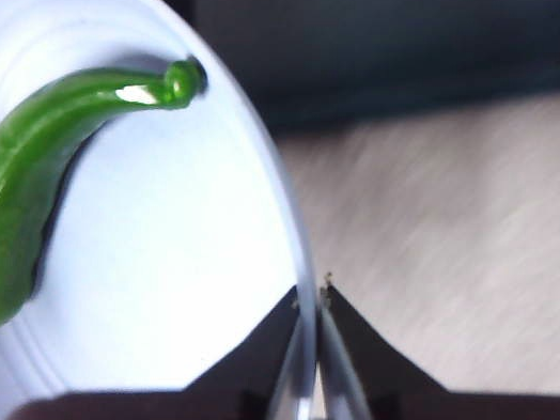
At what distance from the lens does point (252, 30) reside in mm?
266

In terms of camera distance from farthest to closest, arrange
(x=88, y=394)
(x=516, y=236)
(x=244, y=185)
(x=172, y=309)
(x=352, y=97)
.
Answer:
(x=352, y=97), (x=516, y=236), (x=172, y=309), (x=244, y=185), (x=88, y=394)

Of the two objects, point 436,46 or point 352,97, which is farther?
point 352,97

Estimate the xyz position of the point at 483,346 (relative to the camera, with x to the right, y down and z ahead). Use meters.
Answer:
(0.091, 0.061, 0.212)

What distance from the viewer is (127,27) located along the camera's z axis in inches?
6.07

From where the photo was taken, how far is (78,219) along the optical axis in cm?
19.5

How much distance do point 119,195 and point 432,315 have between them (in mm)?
148

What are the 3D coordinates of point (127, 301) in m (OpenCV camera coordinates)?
(-0.058, 0.035, 0.190)

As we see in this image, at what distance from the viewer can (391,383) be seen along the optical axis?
81 mm

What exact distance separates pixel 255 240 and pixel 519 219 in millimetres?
120

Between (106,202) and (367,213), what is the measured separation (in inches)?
4.76

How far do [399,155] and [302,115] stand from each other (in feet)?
0.184

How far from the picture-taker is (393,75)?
8.73 inches

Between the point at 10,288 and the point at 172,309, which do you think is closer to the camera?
the point at 172,309

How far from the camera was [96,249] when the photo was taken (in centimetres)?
19.3

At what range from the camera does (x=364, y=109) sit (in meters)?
0.231

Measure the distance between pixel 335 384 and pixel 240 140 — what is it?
7.6cm

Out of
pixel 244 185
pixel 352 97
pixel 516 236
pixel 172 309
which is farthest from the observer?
pixel 352 97

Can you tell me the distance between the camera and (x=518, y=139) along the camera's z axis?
0.197 meters

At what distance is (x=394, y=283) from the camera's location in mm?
233

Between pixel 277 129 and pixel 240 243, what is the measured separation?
119mm

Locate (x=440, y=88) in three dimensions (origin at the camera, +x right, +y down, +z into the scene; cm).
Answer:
(7.1, -5.4, 20.9)
